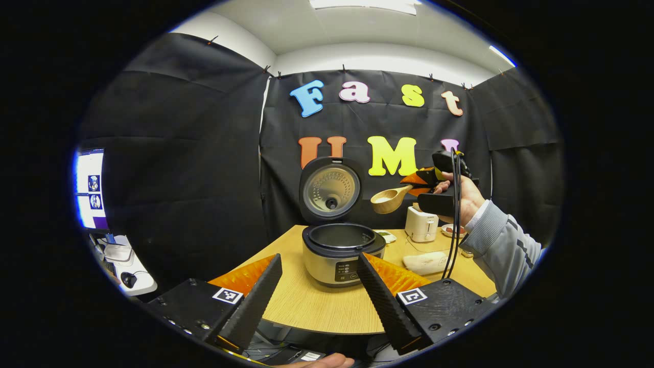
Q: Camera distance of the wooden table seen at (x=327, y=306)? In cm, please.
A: 29.1
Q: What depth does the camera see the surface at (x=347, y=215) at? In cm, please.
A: 56.1
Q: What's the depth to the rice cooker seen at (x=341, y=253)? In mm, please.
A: 355
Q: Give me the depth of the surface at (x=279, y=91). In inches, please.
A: 43.8
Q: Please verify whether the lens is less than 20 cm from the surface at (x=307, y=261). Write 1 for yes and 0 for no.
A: 0
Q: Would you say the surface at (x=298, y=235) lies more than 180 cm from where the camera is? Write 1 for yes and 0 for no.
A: 0
